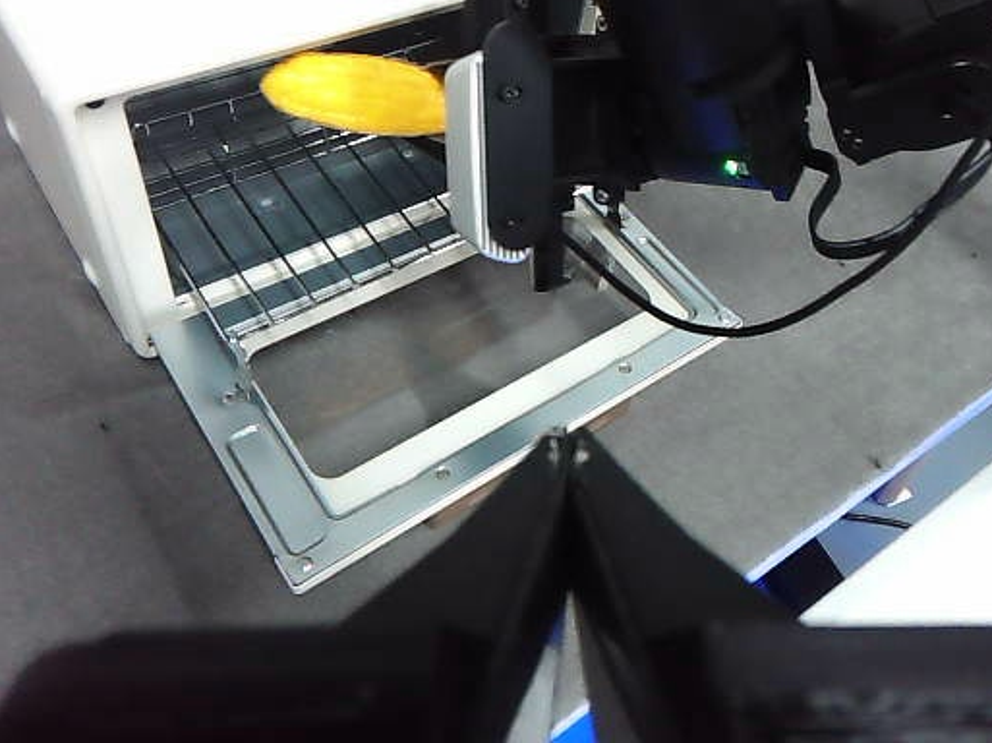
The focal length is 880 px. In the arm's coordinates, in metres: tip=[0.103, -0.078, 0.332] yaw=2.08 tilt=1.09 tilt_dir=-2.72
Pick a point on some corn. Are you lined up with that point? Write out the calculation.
Corn: at (356, 93)
Going straight down, the gripper lands: below the image
Gap right in the image ≈ -0.067 m
Gap up in the image ≈ 0.233 m
Image right, in the arm's axes = (cos(yaw), sin(yaw)) = (cos(2.08), sin(2.08)) = (-0.487, 0.873)
Image up, in the arm's axes = (-sin(yaw), cos(yaw)) = (-0.873, -0.487)
Move = gap right × image right + gap up × image up = -0.067 × (-0.487, 0.873) + 0.233 × (-0.873, -0.487) = (-0.171, -0.172) m
Goal = tip + move = (0.103, -0.078) + (-0.171, -0.172) = (-0.068, -0.250) m
Length of the move = √((-0.171)² + (-0.172)²) = 0.243 m
Lined up (within 0.02 m)? 0.243 ≥ 0.02, so no
